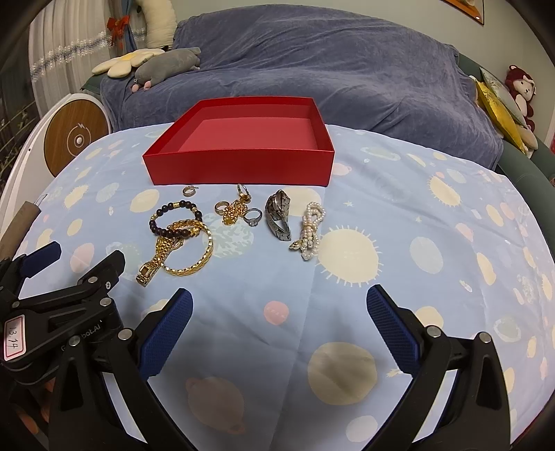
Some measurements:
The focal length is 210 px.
Q1. Which object has less sideways clearance from the picture's left border, the silver watch @ (x=278, y=215) or the gold watch @ (x=156, y=258)? Format: JSON
A1. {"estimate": "the gold watch"}

Q2. Camera's view: is rightward or leftward the way to push the gold watch @ (x=156, y=258) so it ends up touching the silver watch @ (x=278, y=215)? Format: JSON
A2. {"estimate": "rightward"}

